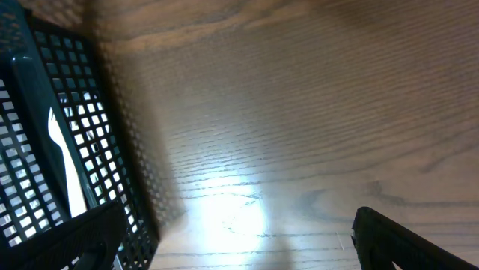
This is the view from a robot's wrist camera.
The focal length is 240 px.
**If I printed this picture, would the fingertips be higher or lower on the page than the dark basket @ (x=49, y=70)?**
Lower.

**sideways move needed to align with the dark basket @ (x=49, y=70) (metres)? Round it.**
Left: 0.15 m.

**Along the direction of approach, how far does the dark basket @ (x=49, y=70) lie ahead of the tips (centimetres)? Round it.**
12 cm.

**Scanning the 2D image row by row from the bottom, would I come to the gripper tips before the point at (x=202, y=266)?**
No.

